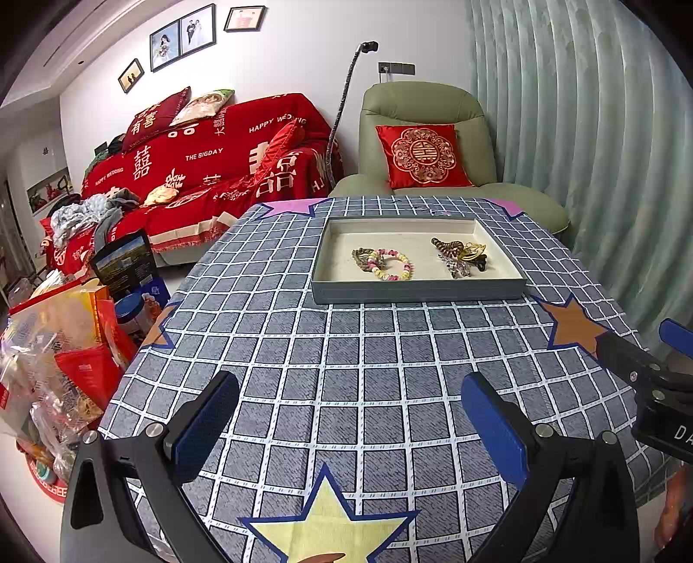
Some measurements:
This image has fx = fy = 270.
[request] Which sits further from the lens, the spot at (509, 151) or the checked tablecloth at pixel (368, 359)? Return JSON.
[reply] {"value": "spot at (509, 151)"}
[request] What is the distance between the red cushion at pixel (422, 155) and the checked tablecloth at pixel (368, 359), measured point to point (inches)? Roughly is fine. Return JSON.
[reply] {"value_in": 45}
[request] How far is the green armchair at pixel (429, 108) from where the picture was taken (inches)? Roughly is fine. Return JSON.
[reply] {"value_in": 45}
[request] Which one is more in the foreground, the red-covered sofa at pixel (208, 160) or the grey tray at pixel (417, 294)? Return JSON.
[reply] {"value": "grey tray"}
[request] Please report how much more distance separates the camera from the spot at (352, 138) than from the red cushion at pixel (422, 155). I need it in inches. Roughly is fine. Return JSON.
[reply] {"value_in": 20}
